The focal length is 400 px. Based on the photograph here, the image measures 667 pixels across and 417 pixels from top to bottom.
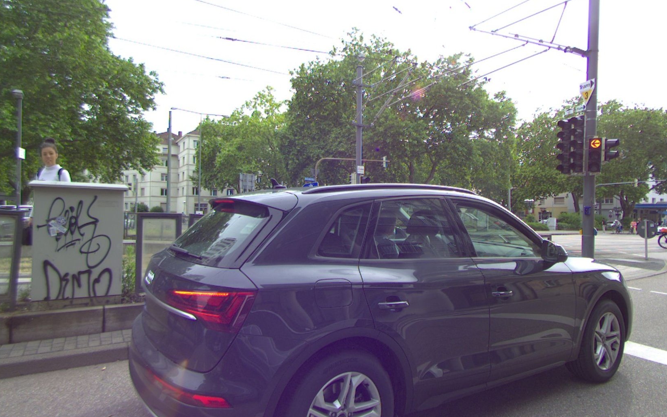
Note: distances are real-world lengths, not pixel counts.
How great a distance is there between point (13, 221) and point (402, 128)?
33.5 metres

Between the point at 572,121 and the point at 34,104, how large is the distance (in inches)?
1123

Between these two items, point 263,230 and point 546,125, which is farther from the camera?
point 546,125

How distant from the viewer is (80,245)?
13.3 ft

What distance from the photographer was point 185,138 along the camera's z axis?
257 ft

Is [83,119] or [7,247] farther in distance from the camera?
[83,119]

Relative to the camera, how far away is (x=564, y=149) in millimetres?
10242

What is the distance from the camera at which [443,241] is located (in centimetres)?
281

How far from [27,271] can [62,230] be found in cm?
47

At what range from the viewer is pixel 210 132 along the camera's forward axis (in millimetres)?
64124

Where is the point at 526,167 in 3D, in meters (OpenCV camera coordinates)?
(35.76, -7.39, 75.09)

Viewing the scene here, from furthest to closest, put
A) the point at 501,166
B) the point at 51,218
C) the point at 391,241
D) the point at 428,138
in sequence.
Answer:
the point at 501,166, the point at 428,138, the point at 51,218, the point at 391,241

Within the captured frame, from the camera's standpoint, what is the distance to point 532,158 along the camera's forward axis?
248 ft

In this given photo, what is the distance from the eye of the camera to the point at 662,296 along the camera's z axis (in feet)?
23.8

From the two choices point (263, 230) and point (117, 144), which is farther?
point (117, 144)

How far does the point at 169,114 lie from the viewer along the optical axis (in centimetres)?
3094

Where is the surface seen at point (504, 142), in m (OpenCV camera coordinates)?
(18.65, -6.89, 44.16)

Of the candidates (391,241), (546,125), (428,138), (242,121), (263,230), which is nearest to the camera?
(263,230)

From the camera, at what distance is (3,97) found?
881 inches

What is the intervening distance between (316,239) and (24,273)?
10.4 feet

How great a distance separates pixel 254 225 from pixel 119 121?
32.7 m

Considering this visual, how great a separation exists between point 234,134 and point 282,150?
22.4 meters

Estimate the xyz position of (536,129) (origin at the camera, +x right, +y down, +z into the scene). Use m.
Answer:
(38.53, -14.35, 76.93)
